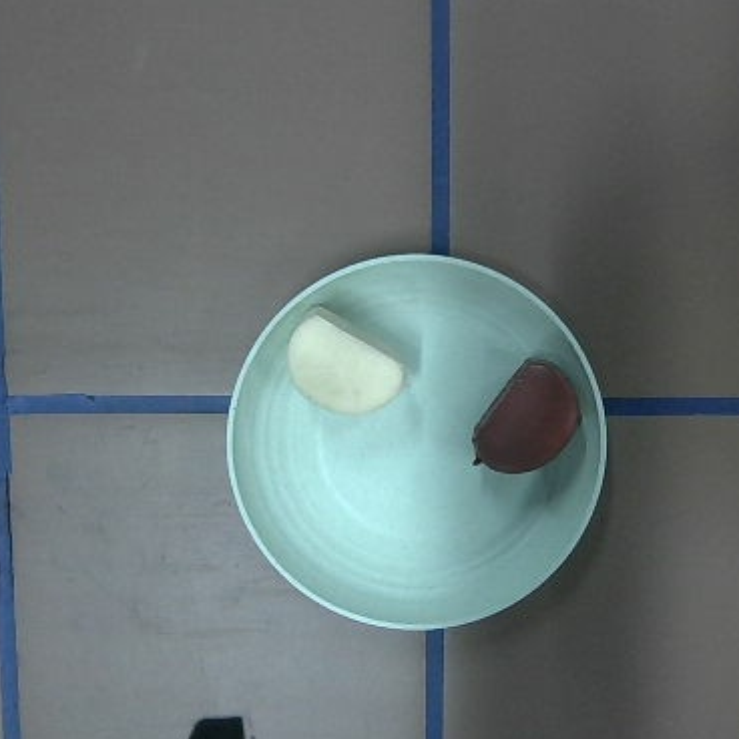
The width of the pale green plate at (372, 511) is 20 cm.
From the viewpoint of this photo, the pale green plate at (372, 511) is 52 cm away.
